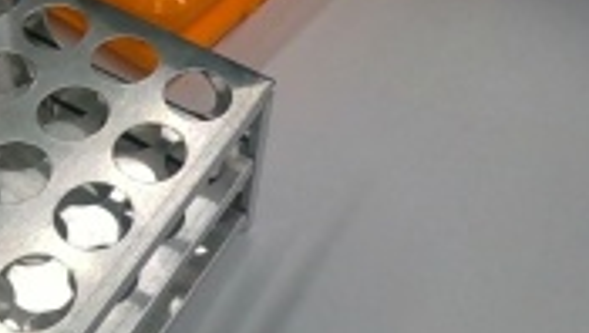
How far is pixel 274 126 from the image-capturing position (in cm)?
29.2

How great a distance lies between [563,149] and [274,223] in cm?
12.9

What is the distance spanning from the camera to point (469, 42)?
0.34m

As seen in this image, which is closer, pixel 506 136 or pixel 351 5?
pixel 506 136

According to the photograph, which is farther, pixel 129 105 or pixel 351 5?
pixel 351 5

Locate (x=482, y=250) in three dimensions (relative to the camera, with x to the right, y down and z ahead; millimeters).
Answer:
(69, 31, 272)

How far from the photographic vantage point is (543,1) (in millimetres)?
361

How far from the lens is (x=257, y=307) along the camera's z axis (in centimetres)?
24.4

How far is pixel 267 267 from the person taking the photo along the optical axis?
0.25 meters

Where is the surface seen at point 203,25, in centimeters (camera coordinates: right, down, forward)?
(-3.6, -5.5, 28.7)

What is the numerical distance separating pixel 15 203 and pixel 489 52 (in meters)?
0.23

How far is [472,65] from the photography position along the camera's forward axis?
329 mm

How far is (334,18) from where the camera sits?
33.4cm

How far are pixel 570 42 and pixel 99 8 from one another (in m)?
0.23

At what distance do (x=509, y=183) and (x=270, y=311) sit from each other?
113 mm

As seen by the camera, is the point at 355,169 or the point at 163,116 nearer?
the point at 163,116

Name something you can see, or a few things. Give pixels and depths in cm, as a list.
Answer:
- metal rack (109, 149): 18.2 cm

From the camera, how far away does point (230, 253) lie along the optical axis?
255 millimetres
